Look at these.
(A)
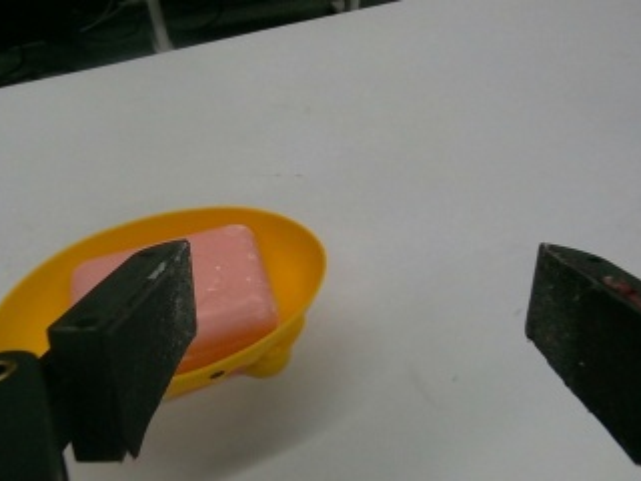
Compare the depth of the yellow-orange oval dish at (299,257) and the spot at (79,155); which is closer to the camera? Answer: The yellow-orange oval dish at (299,257)
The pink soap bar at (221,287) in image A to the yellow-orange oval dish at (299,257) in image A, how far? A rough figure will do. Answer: 38 mm
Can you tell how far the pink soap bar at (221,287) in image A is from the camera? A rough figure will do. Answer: 169 mm
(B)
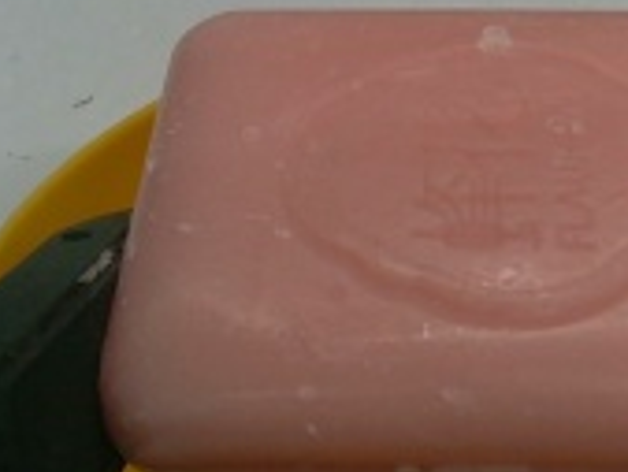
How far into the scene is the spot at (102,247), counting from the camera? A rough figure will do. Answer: 86 mm
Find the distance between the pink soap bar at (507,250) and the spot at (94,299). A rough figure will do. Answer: 38 mm
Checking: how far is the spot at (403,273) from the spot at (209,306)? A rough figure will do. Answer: 18 mm
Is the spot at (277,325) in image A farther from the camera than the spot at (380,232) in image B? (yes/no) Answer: Yes
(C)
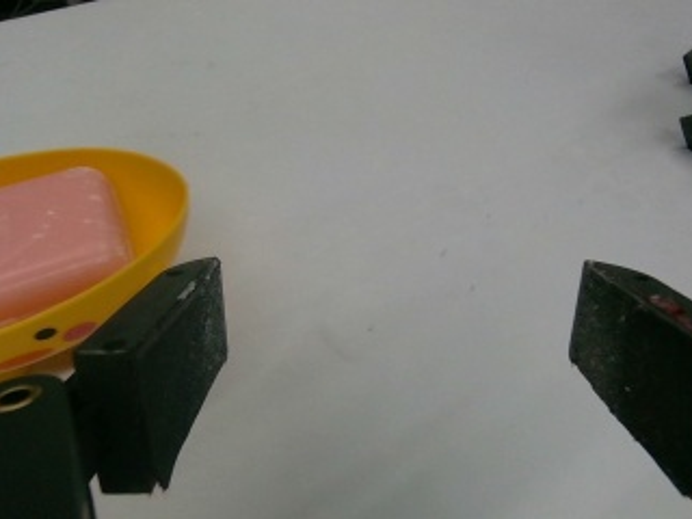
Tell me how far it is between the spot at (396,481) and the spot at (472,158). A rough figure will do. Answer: 177 mm
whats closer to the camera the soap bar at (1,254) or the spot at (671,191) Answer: The soap bar at (1,254)
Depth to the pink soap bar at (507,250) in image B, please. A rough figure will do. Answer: 72 mm
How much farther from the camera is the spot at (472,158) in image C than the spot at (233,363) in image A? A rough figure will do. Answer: 109 mm
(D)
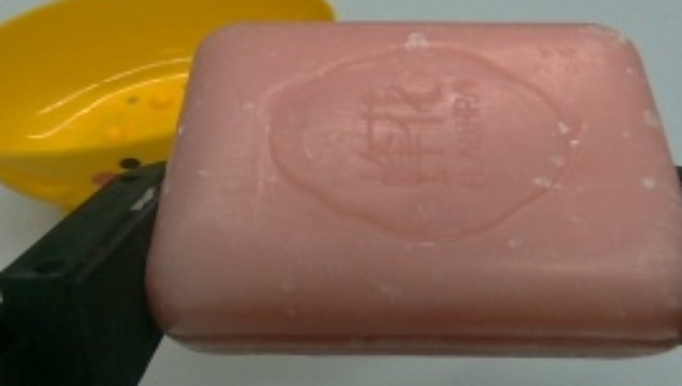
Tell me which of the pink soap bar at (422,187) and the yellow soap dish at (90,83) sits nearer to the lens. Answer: The pink soap bar
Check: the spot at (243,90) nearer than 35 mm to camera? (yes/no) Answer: No
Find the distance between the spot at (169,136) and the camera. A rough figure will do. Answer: 154 mm
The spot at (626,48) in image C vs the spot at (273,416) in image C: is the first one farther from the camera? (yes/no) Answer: Yes
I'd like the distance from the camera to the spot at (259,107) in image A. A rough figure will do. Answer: 325 mm
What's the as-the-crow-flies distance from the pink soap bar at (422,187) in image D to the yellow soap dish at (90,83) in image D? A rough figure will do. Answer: 167 mm
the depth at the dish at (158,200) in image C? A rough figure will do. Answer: 176 mm
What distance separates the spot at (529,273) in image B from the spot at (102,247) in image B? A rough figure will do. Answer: 44 mm
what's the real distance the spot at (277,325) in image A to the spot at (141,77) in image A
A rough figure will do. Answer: 269 mm
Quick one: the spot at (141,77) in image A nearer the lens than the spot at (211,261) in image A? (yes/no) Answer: No
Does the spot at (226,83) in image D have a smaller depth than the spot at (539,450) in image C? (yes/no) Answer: Yes
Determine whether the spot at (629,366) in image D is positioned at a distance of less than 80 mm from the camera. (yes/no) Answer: No
